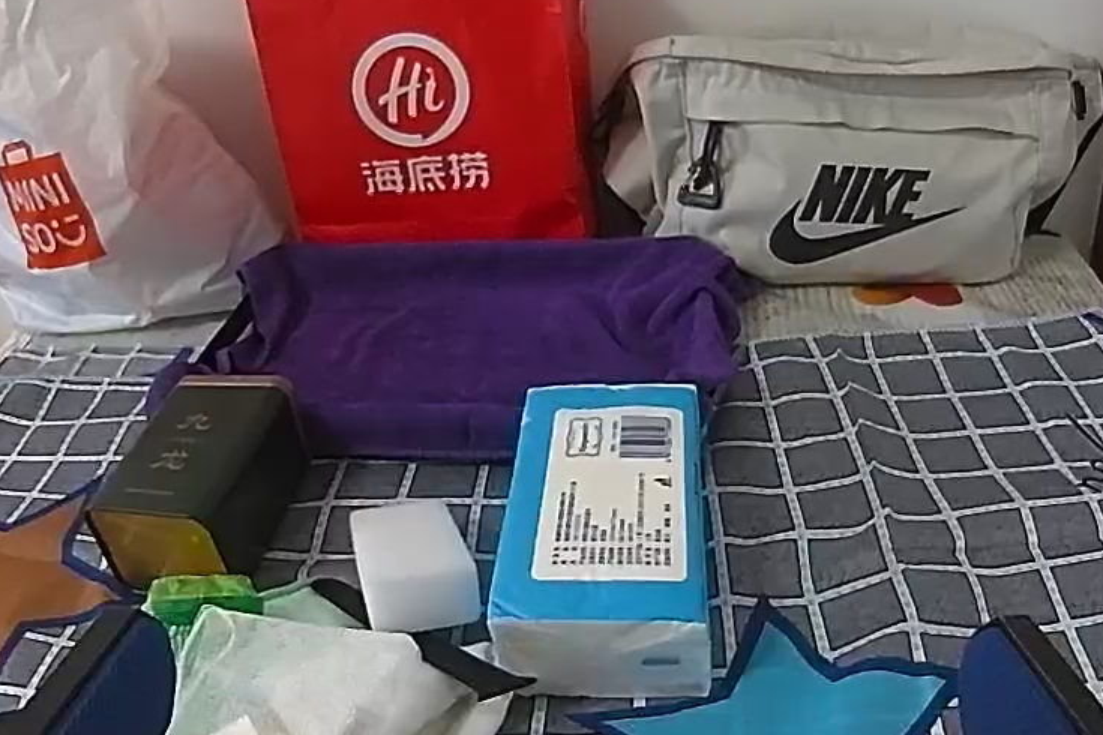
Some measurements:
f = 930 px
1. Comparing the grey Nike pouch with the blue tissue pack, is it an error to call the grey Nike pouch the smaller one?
yes
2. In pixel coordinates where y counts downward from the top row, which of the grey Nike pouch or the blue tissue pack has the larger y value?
the blue tissue pack
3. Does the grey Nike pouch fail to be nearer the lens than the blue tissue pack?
yes
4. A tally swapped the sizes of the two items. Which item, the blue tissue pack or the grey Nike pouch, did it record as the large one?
the blue tissue pack
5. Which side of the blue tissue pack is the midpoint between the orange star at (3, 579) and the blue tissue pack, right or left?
left
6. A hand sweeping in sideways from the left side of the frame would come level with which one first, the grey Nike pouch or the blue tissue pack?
the blue tissue pack
